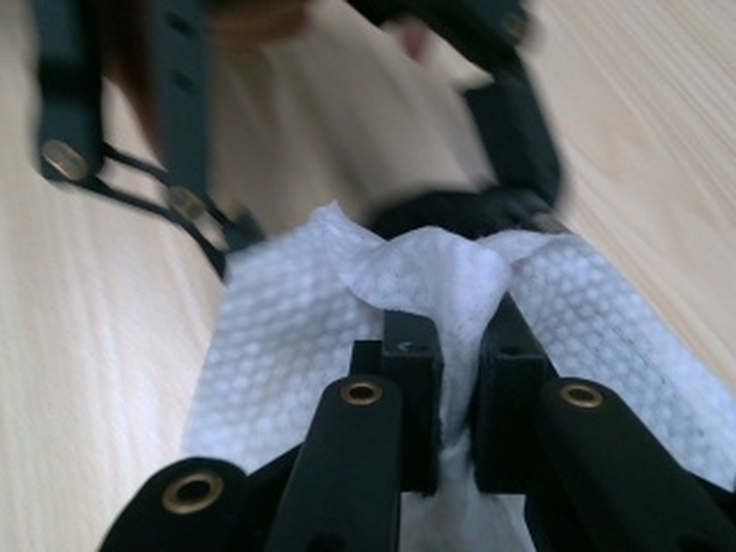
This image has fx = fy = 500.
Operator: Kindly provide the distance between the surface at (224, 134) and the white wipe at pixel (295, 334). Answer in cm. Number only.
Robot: 11.2
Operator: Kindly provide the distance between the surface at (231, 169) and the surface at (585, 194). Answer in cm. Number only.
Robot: 12.6
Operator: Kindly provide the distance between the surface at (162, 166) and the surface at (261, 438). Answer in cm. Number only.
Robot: 5.7
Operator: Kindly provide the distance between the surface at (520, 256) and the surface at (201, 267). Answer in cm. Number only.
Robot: 10.2
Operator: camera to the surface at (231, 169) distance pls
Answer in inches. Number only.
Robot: 6.9
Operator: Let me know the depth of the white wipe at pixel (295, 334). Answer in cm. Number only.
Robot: 9.5
